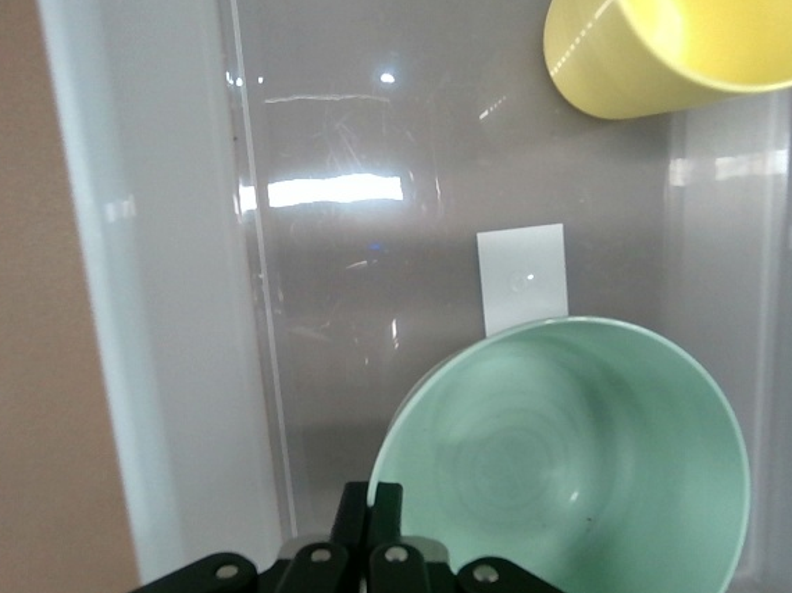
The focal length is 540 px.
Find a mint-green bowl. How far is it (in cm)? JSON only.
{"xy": [573, 450], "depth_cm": 21.8}
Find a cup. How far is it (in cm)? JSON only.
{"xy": [628, 54], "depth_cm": 13.9}
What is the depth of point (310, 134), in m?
0.21
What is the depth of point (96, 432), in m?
0.22
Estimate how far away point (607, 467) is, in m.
0.21
